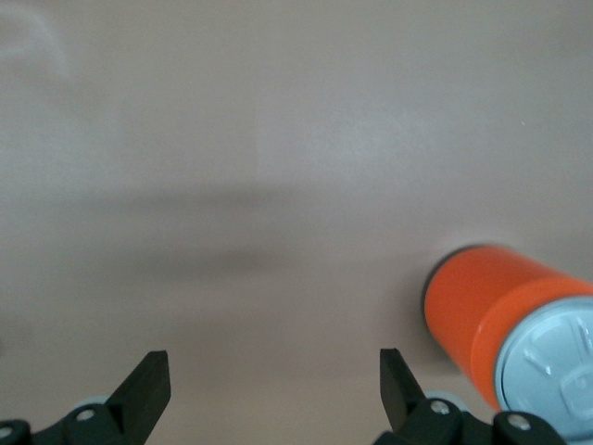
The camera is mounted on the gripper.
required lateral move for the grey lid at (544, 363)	right
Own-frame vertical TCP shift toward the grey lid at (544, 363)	down
